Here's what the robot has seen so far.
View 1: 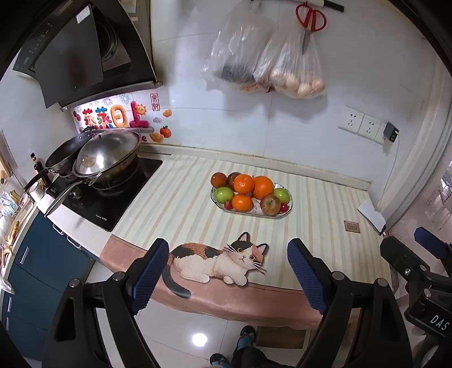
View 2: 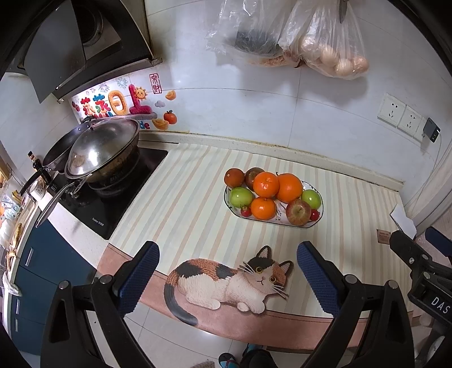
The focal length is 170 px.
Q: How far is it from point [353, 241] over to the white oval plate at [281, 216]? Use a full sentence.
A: The segment joining point [353, 241] and the white oval plate at [281, 216] has a length of 23.2 centimetres.
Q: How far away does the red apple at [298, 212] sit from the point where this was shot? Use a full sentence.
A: Measured from the camera, the red apple at [298, 212] is 37.6 centimetres away.
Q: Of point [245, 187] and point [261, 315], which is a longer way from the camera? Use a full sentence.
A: In terms of distance to the camera, between point [245, 187] and point [261, 315] the larger belongs to point [245, 187].
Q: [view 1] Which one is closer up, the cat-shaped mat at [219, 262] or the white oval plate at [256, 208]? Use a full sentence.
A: Between the cat-shaped mat at [219, 262] and the white oval plate at [256, 208], the one closer to the camera is the cat-shaped mat.
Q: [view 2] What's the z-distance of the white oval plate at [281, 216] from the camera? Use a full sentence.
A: The camera's distance to the white oval plate at [281, 216] comes out to 43.7 centimetres.
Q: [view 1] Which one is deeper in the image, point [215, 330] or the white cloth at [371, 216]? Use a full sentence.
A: Of the pair the white cloth at [371, 216] and point [215, 330], the one farther out is point [215, 330].
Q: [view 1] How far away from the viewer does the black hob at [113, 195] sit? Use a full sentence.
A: Looking through the camera, the black hob at [113, 195] is about 58.6 centimetres away.
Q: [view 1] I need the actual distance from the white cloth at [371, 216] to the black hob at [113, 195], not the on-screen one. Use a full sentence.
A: The straight-line distance between the white cloth at [371, 216] and the black hob at [113, 195] is 104.9 centimetres.
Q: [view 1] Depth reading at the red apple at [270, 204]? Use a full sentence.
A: Seen from the camera, the red apple at [270, 204] lies at a depth of 50.0 centimetres.
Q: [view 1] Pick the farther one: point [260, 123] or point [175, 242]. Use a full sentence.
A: Checking point [260, 123] against point [175, 242], the farther from the camera turns out to be point [260, 123].
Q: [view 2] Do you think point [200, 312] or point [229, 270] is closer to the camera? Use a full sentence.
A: Of point [200, 312] and point [229, 270], the camera is closer to point [200, 312].
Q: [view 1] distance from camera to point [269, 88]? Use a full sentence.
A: The camera is separated from point [269, 88] by 44.5 centimetres.
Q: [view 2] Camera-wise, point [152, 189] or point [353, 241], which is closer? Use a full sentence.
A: Comparing point [152, 189] with point [353, 241], the nearer to the camera is point [353, 241].
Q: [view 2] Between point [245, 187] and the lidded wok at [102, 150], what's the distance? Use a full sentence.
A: In the real scene, point [245, 187] and the lidded wok at [102, 150] are separated by 44.0 centimetres, point to point.
